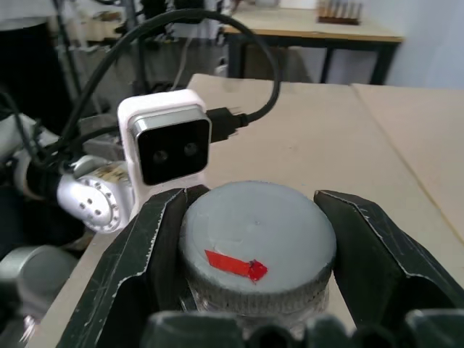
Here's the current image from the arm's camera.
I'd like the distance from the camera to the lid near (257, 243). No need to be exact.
8cm

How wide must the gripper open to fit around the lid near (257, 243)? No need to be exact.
4cm

